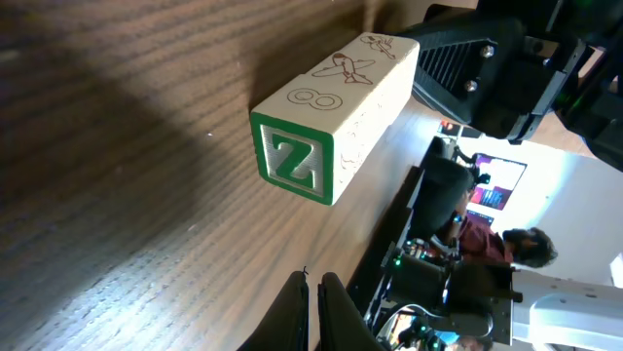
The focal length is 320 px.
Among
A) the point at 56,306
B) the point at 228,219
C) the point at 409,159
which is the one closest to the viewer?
the point at 56,306

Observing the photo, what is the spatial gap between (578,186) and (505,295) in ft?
9.634

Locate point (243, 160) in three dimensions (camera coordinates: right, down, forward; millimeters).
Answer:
(-24, -5, 107)

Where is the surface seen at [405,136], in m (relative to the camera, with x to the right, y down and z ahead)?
(0.112, -0.048, 0.386)

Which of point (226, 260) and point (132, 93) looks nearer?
point (132, 93)

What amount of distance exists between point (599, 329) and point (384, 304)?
20.3 cm

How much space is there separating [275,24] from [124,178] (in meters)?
0.064

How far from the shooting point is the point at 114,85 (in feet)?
0.199

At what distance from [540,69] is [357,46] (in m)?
0.120

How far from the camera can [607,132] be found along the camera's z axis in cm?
22.1

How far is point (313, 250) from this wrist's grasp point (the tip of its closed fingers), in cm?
11.1

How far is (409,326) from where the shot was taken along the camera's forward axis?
0.406 m

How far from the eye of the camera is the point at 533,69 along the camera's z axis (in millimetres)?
184

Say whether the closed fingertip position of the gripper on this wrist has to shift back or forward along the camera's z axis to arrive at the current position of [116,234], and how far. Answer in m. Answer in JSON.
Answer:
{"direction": "back", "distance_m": 0.024}

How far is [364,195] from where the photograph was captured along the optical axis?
284 millimetres

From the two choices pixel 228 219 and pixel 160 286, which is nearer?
pixel 160 286

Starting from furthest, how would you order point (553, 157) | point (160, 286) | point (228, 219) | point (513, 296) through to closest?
point (553, 157) > point (513, 296) > point (228, 219) > point (160, 286)

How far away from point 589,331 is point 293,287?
0.355 metres

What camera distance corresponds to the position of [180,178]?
8.3 cm

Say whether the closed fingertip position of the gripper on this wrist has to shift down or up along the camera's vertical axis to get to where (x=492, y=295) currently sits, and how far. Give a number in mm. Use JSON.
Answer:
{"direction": "down", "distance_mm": 89}

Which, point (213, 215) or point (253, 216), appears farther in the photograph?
point (253, 216)

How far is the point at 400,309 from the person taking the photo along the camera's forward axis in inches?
14.78

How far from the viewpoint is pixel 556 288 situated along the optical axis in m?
0.318

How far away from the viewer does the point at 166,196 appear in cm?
8.1

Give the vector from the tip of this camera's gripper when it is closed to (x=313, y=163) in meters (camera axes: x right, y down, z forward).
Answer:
(0.001, -0.038, 0.004)

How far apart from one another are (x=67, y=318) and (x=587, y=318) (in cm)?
39.4

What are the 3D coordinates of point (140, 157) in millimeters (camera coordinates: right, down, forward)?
(-39, -4, 71)
